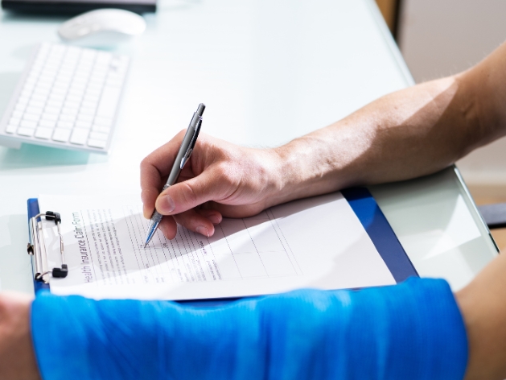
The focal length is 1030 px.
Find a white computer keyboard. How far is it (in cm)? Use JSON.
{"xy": [64, 99], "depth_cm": 103.6}
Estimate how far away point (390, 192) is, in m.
0.94
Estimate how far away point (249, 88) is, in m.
1.12
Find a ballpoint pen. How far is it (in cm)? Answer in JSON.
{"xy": [180, 163], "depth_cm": 86.7}
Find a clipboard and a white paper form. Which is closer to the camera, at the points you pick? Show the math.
Clipboard: at (353, 196), depth: about 93.2 cm
White paper form: at (216, 258), depth: about 84.4 cm
Comparison: 84.4 < 93.2
Closer: white paper form
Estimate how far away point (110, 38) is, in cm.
119.0
